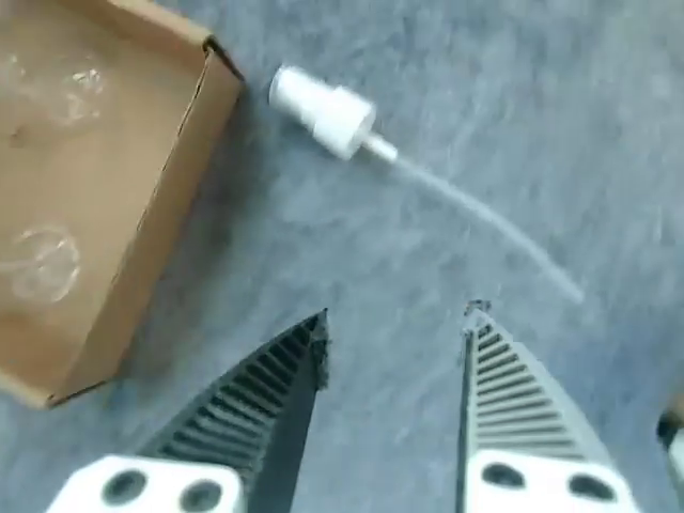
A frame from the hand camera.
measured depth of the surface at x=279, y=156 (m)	0.217
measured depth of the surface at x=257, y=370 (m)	0.111
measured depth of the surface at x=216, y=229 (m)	0.221
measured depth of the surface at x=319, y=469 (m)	0.214
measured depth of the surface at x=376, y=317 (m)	0.211
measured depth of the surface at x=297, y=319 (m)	0.216
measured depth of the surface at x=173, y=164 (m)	0.184
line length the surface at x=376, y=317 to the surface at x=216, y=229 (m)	0.083
